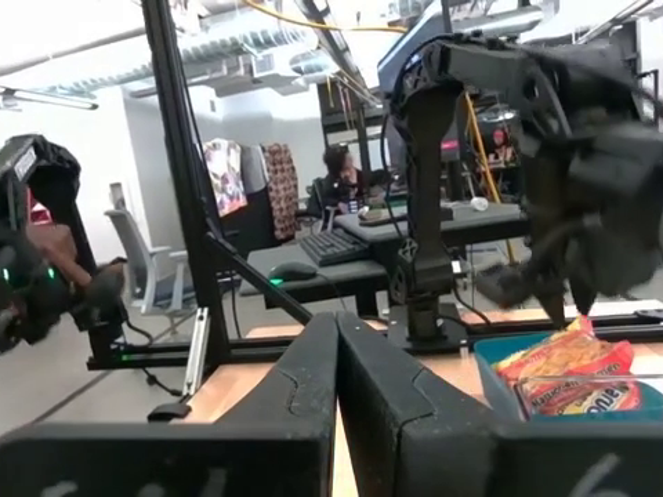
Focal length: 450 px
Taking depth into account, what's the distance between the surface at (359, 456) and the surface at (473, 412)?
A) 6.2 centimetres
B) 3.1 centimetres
B

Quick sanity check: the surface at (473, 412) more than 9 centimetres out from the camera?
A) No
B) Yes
A

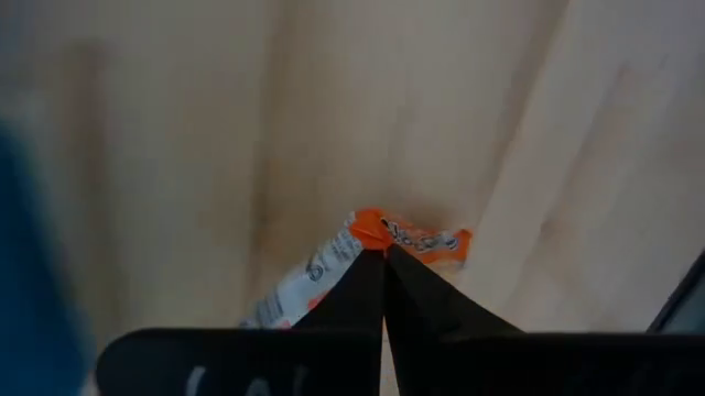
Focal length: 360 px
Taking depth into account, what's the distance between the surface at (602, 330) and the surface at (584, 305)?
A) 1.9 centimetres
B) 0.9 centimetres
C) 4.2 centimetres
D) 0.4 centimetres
C

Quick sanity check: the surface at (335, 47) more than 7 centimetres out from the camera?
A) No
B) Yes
B

